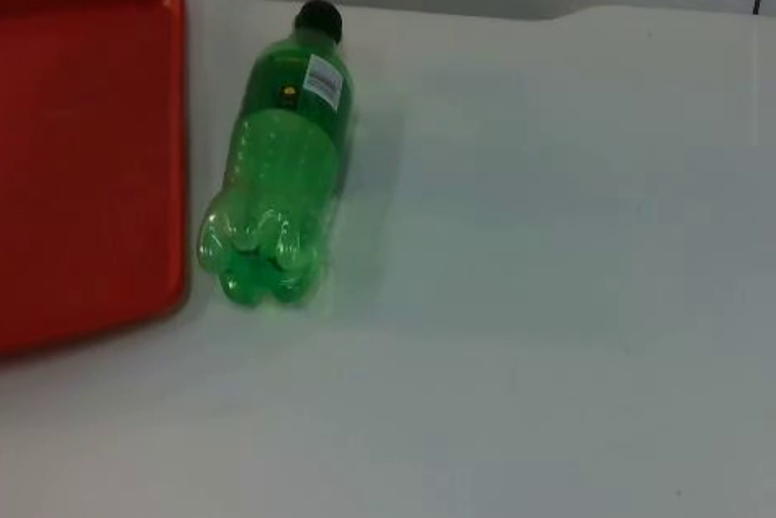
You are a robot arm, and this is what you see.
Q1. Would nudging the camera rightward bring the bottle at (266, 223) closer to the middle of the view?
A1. no

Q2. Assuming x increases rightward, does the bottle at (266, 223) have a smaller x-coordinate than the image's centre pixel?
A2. yes

